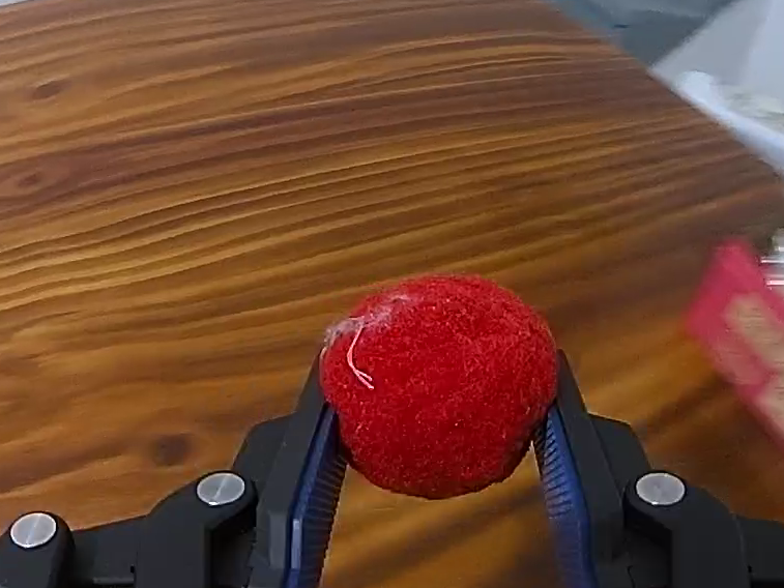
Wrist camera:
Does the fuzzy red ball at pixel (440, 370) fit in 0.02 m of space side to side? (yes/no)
no
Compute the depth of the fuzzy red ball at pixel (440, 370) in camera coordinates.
about 0.103 m
